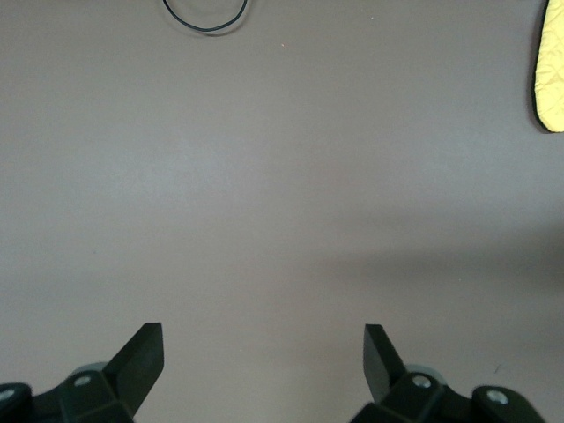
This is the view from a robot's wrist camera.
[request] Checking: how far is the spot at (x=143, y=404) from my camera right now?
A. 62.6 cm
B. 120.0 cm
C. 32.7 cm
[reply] A
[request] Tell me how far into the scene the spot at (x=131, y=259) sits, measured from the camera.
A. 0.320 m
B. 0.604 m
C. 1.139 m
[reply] B
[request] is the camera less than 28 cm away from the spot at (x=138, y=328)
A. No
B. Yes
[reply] A
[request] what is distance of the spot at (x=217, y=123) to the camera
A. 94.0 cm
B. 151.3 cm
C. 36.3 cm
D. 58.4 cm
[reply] D
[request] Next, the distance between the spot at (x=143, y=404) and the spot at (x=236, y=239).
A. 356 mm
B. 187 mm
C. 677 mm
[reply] A
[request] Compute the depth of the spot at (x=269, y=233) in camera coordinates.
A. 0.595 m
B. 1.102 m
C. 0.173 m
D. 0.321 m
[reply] A
